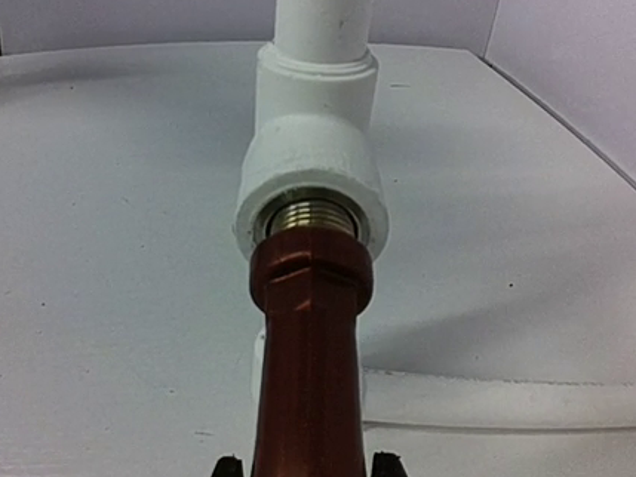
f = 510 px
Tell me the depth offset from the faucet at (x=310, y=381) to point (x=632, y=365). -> 193 millimeters farther.
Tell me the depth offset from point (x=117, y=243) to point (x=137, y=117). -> 136 millimeters farther.
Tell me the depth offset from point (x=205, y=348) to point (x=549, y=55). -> 365 millimeters farther.
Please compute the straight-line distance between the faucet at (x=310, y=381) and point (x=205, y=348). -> The distance is about 186 millimeters.
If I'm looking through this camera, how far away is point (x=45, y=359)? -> Maybe 245 millimeters.
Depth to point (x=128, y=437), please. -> It's about 220 millimeters away.
